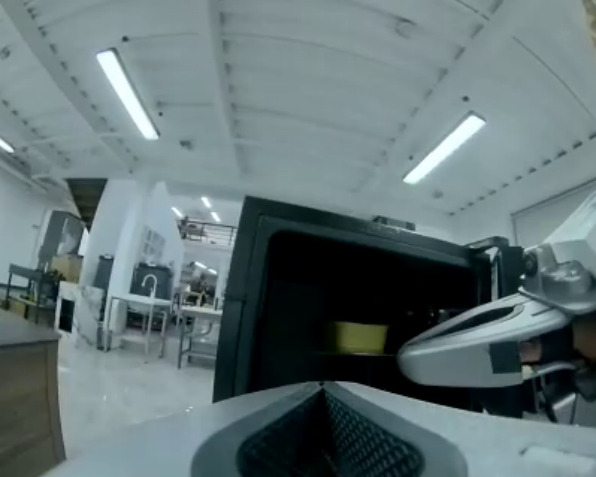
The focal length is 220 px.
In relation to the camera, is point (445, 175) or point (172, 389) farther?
point (445, 175)

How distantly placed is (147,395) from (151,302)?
1.322m

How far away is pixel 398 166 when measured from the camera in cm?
277.8

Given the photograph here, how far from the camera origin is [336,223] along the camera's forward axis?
0.845ft

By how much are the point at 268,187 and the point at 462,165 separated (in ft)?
9.458

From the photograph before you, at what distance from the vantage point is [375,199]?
3.672 metres

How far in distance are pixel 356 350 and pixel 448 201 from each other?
12.780 ft

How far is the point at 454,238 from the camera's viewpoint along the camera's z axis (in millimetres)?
3545

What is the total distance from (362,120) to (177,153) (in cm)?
260.3

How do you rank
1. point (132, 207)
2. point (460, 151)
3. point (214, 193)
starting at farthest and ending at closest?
1. point (214, 193)
2. point (132, 207)
3. point (460, 151)

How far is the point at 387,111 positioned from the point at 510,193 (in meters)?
2.272

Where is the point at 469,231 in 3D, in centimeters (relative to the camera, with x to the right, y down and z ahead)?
(289.9, -19.9, 321.1)

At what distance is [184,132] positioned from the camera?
270.4cm

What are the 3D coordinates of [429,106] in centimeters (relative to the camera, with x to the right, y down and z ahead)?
(118.8, -127.4, 178.3)

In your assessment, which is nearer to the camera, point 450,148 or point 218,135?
point 450,148

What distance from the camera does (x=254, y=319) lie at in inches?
8.49

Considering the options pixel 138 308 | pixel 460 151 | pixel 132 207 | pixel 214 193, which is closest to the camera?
pixel 460 151

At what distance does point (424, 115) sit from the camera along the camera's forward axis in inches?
74.68

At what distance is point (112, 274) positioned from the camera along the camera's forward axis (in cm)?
282.4

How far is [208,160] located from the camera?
3268mm

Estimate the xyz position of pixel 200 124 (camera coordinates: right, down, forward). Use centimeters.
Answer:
(-118.7, -139.4, 257.1)

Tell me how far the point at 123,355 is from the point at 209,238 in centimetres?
257.3
